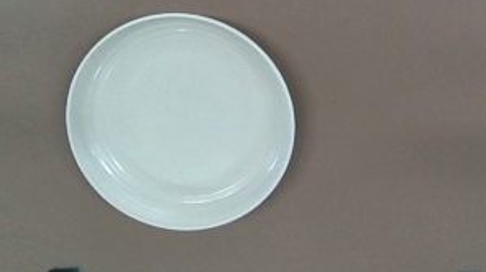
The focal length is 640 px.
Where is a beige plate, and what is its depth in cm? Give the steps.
Position in the image: (179, 122)
Endpoints: (66, 122), (294, 122)
Apparent size = 294 - 66 = 228 px
Physical size: about 20.0 cm
Distance = focal length * physical size / apparent size = 640 * 20.0 / 228 = 56.1 cm
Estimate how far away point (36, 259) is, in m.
0.610
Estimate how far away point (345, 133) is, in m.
0.579
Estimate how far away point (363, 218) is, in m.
0.597
